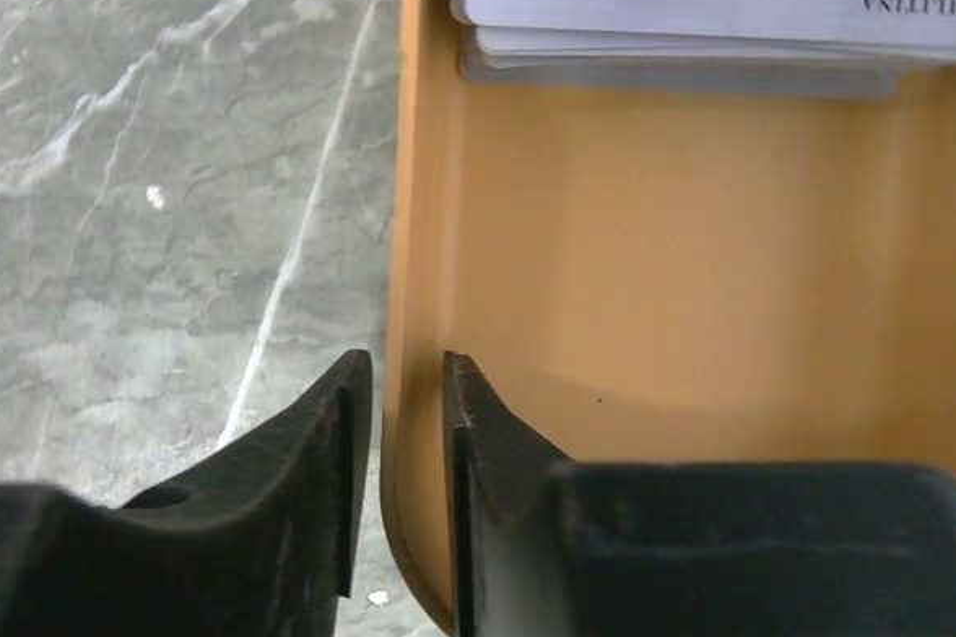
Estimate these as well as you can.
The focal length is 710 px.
From the lens, the tray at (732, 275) is about 0.151 meters away.
The arm's lateral step to align the jaws with the tray is 0.070 meters right.
